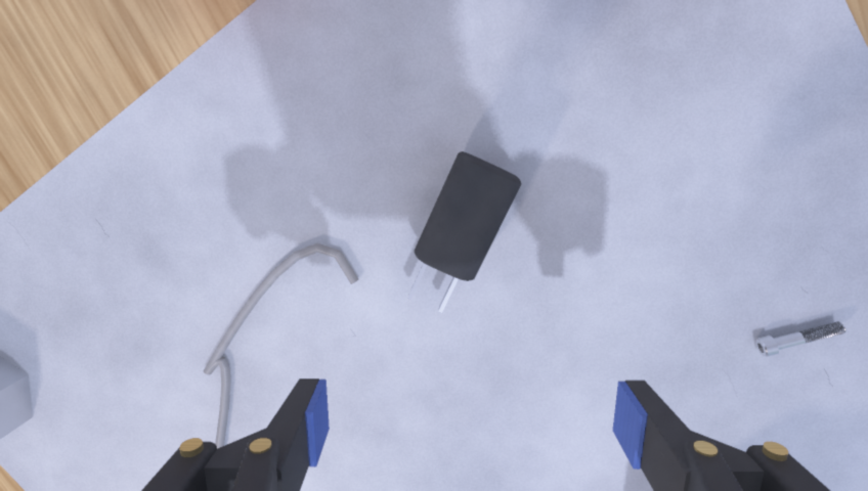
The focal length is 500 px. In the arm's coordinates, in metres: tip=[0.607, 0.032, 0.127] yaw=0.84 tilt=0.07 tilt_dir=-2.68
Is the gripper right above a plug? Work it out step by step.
Plug: pixel (465, 220)
Going straight down, the gripper lands at: (471, 317)
Offset right in the picture ≈ -0.003 m
Offset up in the picture ≈ 0.045 m
Picture right, in the arm's axes = (cos(yaw), sin(yaw)) = (cos(0.84), sin(0.84)) = (0.667, 0.745)
Picture up, in the arm's axes = (-sin(yaw), cos(yaw)) = (-0.745, 0.667)
Move = offset right · picture right + offset up · picture up = -0.003 · (0.667, 0.745) + 0.045 · (-0.745, 0.667) = (-0.036, 0.028) m
Target = tip + move = (0.607, 0.032) + (-0.036, 0.028) = (0.571, 0.060) m
Length of the move = √((-0.036)² + 0.028²) = 0.046 m
Lined up (within 0.02 m)? 0.046 ≥ 0.02, so no
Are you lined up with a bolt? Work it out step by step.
Bolt: pixel (798, 338)
Going straight down, the gripper lands at: (471, 317)
Offset right in the picture ≈ 0.125 m
Offset up in the picture ≈ -0.002 m
Picture right, in the arm's axes = (cos(yaw), sin(yaw)) = (cos(0.84), sin(0.84)) = (0.667, 0.745)
Picture up, in the arm's axes = (-sin(yaw), cos(yaw)) = (-0.745, 0.667)
Move = offset right · picture right + offset up · picture up = 0.125 · (0.667, 0.745) + (-0.002) · (-0.745, 0.667) = (0.085, 0.092) m
Target = tip + move = (0.607, 0.032) + (0.085, 0.092) = (0.692, 0.124) m
Length of the move = √(0.085² + 0.092²) = 0.125 m
Lined up (within 0.02 m)? 0.125 ≥ 0.02, so no
